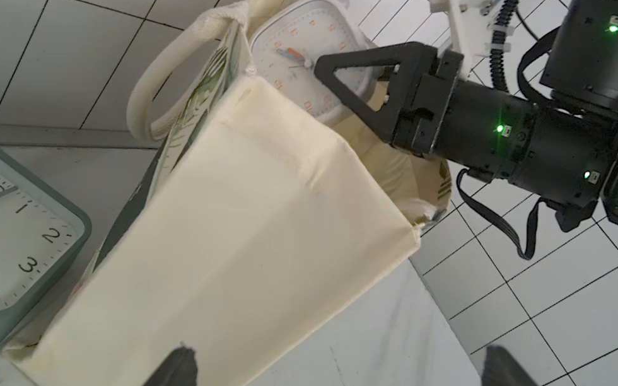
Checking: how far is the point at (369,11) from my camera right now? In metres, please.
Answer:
0.546 metres, roughly.
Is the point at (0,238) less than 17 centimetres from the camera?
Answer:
no
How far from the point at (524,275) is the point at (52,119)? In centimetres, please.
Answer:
~67.5 centimetres
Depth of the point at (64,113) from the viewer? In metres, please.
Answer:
0.436 metres or so.
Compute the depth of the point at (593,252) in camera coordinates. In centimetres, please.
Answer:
61.9 centimetres from the camera.
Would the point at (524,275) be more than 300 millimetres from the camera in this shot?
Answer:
yes
